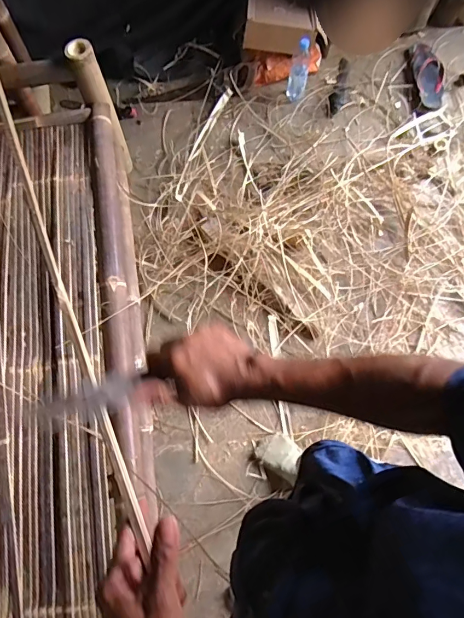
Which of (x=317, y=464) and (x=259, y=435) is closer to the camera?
(x=317, y=464)

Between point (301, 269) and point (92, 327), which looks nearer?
point (92, 327)

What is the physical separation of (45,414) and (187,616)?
661 millimetres

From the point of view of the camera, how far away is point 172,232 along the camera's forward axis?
1.46 metres

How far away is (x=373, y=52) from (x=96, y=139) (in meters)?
1.18

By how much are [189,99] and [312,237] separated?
0.76 m

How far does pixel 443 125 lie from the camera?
1.61m

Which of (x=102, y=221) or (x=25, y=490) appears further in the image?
(x=102, y=221)

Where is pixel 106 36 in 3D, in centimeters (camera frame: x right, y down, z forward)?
(-46.5, -100.8, 157.9)

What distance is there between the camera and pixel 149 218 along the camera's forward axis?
1.45 meters

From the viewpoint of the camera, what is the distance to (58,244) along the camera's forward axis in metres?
1.13

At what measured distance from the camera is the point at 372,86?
1.66 m

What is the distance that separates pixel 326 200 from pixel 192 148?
539 mm

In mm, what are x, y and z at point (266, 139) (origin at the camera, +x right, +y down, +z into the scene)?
(128, -636, 1596)

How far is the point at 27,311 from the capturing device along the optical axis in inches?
42.29

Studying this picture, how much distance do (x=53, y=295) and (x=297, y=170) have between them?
3.114 ft

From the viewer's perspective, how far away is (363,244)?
1.46 meters

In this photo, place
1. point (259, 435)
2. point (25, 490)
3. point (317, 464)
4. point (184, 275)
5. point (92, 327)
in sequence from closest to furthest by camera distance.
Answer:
point (317, 464) → point (25, 490) → point (92, 327) → point (259, 435) → point (184, 275)

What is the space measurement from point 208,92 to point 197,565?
5.320 feet

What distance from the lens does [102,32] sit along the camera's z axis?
1.57 m

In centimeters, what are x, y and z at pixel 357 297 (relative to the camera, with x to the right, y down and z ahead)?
(41.7, -3.7, 142.1)

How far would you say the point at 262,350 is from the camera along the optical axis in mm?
1375

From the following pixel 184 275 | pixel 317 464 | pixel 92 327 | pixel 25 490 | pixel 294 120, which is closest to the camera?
pixel 317 464
